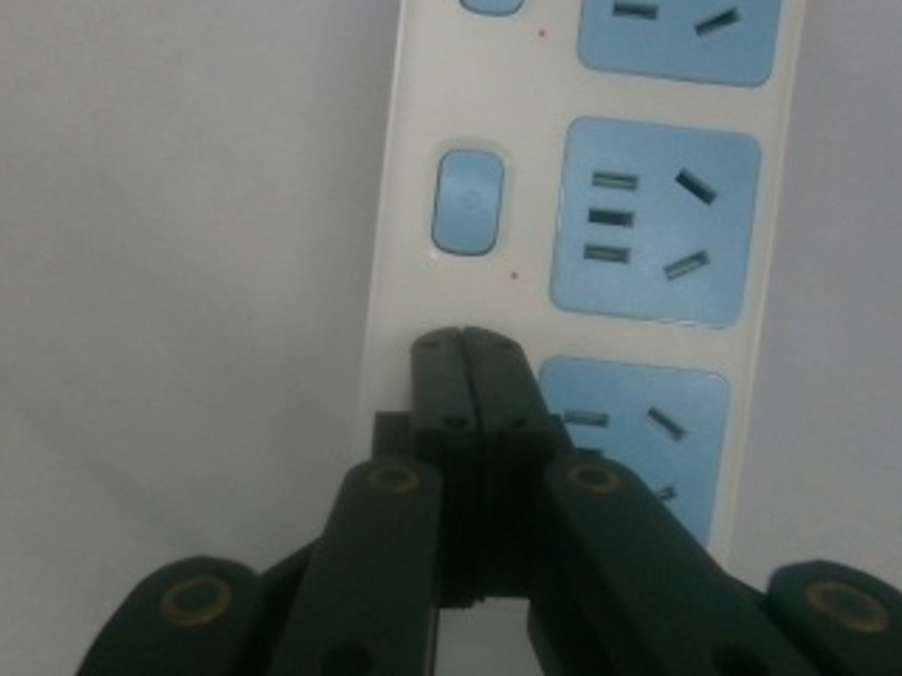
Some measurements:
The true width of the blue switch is 0.4 inches.
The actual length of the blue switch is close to 0.7 inches.
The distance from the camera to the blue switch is 4.3 inches.
